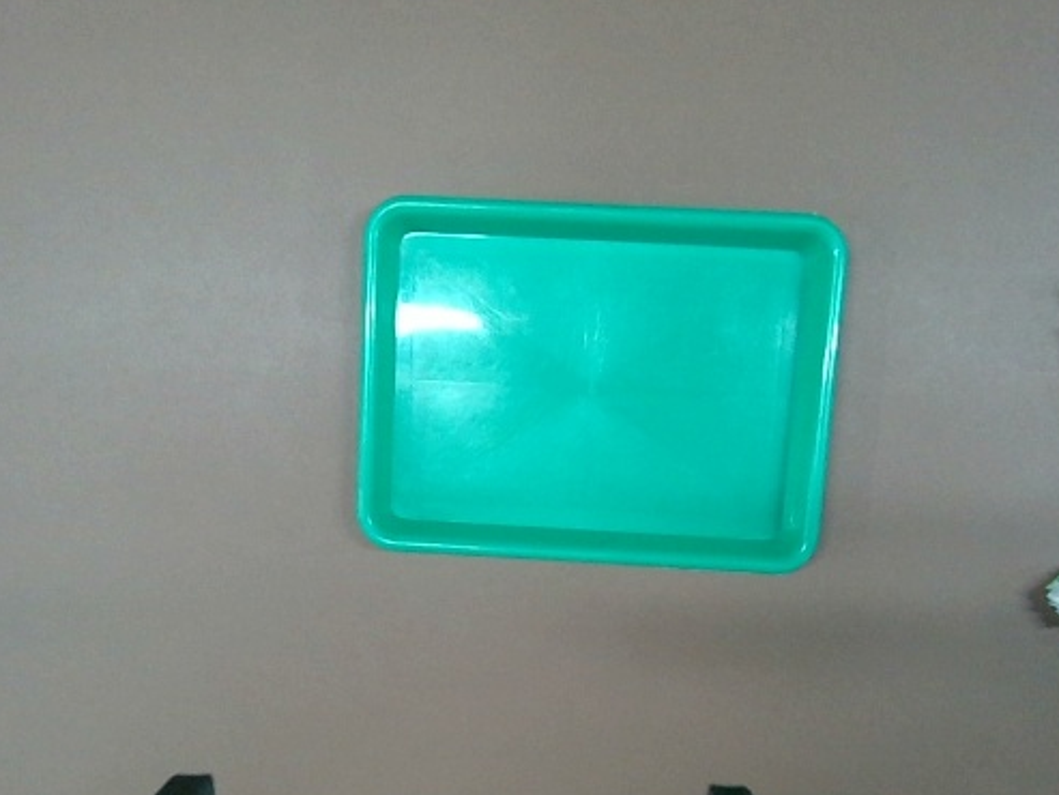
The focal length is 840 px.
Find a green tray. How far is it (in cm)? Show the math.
Pixel: (600, 379)
Endpoints: (363, 372), (832, 395)
Size in pixels = √((832 − 363)² + (395 − 372)²) = 470 px
True size ≈ 33.7 cm
Depth = focal length × true size ÷ size in pixels = 840 × 33.7 ÷ 470 = 60.2 cm
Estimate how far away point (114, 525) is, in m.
0.65
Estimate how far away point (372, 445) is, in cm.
61.5
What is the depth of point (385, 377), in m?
0.62
